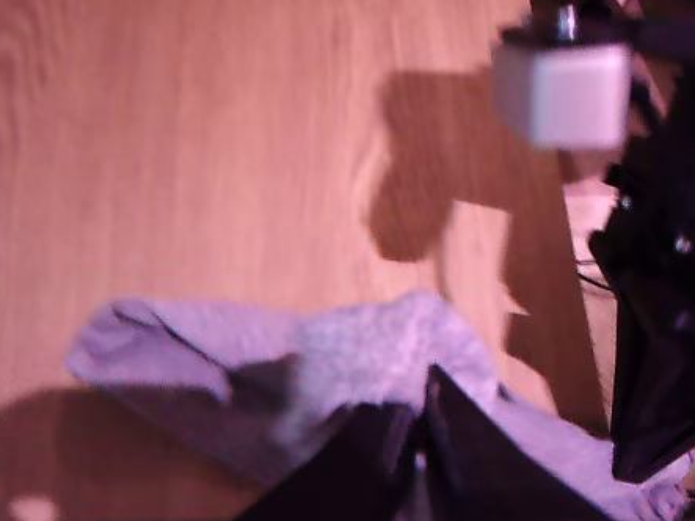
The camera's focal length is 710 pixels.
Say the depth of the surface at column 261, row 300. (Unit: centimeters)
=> 31.4 centimeters
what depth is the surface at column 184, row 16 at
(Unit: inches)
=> 15.5 inches
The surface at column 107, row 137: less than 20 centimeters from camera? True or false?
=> False
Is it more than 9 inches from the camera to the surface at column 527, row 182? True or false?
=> True
